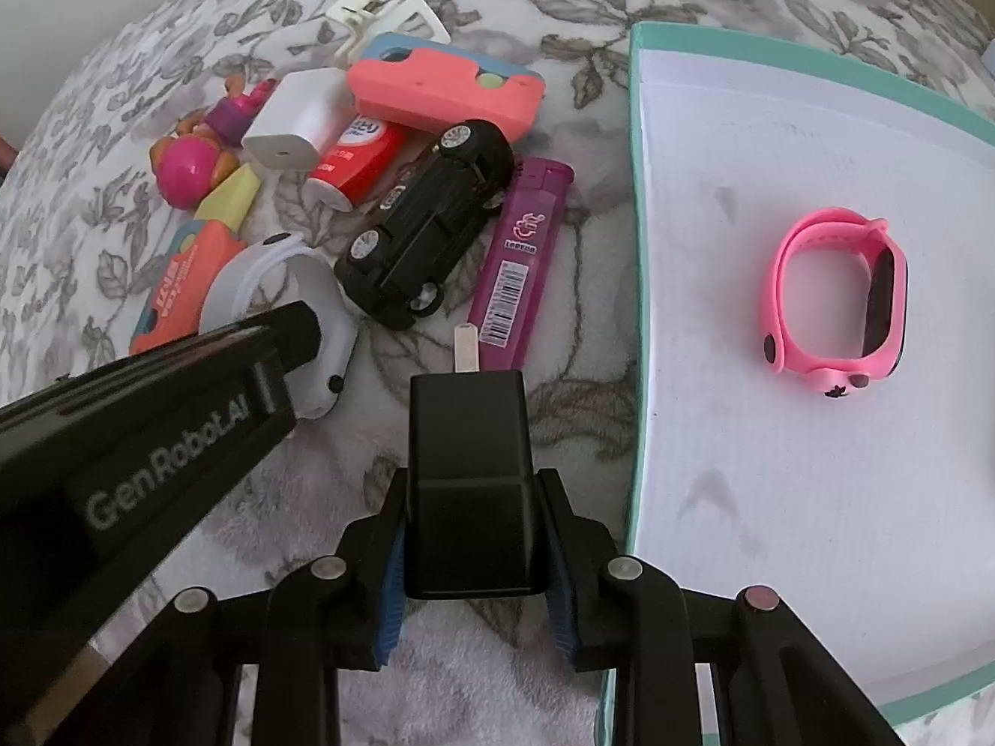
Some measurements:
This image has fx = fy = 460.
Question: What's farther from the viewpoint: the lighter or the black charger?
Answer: The farther one is the lighter.

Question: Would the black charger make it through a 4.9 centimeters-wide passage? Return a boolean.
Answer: true

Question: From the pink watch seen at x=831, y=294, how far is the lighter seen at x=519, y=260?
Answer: That's roughly 10.7 centimeters.

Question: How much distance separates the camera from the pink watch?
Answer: The pink watch sits about 11.8 centimeters away.

